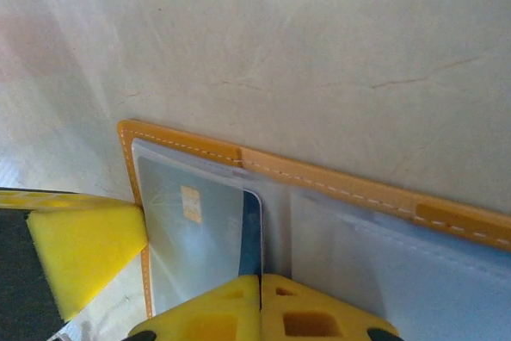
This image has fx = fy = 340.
Fingers up or down in cam image for the card holder @ column 328, row 184: up
lateral move to align with the card holder @ column 328, row 184 (centimetres; count right as positive): +1.4
